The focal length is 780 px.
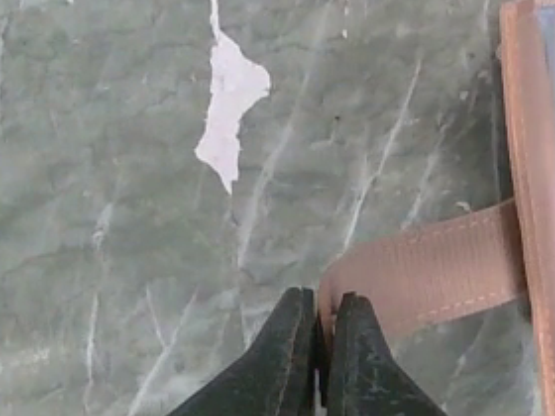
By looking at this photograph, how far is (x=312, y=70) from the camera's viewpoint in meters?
0.204

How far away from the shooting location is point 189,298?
209mm

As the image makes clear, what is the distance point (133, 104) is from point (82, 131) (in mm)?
14

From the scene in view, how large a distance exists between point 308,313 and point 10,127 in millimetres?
97

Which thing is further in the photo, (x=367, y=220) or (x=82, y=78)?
(x=367, y=220)

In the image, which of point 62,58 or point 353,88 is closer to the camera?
point 62,58

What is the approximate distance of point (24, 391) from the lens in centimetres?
20.2

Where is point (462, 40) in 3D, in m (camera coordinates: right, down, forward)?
(0.052, -0.047, 0.214)

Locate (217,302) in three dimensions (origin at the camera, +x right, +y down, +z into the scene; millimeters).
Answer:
(-16, 25, 211)

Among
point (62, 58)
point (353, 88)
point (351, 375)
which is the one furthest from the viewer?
point (353, 88)

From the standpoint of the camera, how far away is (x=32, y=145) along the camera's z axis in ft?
0.623

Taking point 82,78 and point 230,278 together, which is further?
point 230,278

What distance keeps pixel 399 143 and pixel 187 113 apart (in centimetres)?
5.9

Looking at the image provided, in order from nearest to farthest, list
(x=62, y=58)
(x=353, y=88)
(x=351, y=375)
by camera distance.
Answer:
(x=351, y=375) → (x=62, y=58) → (x=353, y=88)

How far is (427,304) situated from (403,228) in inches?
2.63

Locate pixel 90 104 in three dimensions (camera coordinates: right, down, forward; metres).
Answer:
(-0.044, -0.025, 0.191)

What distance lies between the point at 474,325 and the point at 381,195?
0.054 m

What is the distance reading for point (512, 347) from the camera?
0.793 ft

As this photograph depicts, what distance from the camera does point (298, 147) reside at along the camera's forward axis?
8.18 inches

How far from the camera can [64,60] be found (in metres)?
0.187

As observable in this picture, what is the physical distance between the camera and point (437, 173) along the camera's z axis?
0.221 m

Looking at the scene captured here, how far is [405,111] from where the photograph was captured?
0.701ft

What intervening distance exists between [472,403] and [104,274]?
0.122m
